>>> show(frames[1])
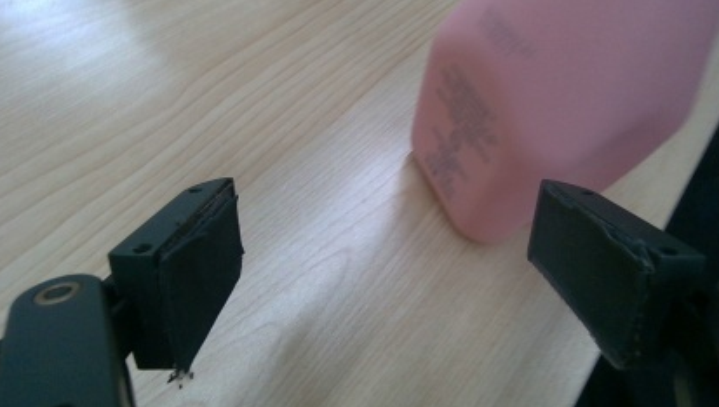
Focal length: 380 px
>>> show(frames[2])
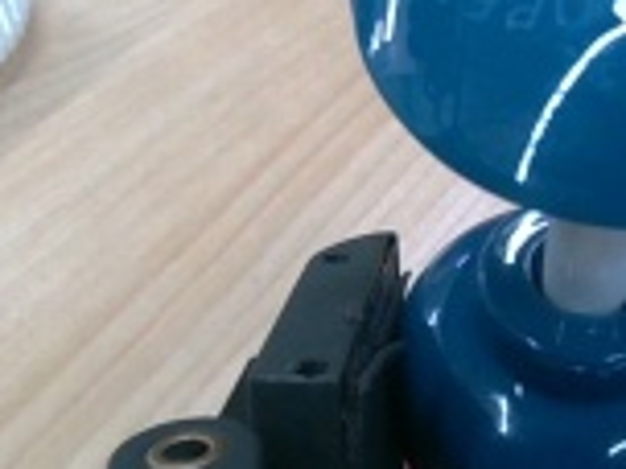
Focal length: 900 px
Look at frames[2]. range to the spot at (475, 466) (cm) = 8.9
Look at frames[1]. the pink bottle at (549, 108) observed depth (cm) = 10.0
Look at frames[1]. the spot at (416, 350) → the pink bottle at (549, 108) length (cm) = 9.6
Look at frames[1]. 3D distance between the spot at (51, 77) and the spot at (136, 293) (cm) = 20.1
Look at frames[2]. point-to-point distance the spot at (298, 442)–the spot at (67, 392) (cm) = 18.5
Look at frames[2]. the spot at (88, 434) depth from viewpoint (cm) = 24.3
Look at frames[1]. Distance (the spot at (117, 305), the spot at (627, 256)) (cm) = 9.3
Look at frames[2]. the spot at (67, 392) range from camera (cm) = 25.2
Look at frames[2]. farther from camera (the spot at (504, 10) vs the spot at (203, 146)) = spot at (203, 146)
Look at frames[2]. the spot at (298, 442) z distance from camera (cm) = 8.0
